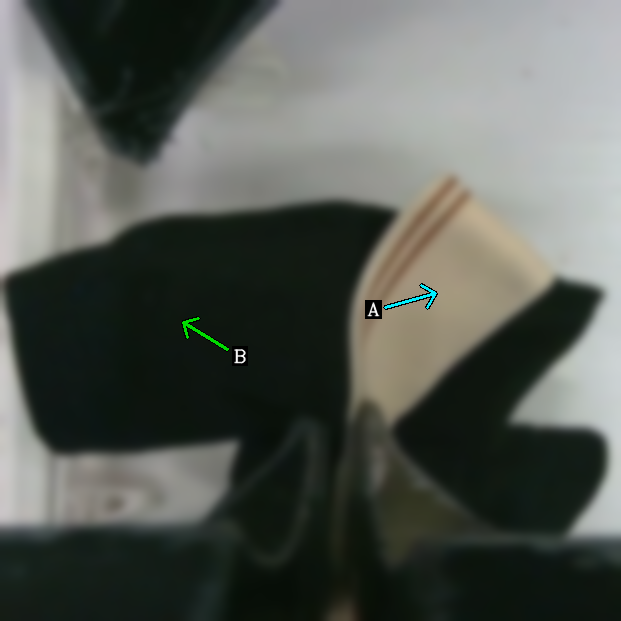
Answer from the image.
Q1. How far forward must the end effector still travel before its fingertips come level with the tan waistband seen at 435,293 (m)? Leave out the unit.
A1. 0.020

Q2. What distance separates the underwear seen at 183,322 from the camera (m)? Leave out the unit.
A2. 0.139

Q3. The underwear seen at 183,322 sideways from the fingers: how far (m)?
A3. left: 0.037

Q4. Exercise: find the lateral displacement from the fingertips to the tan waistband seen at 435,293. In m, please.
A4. right: 0.022

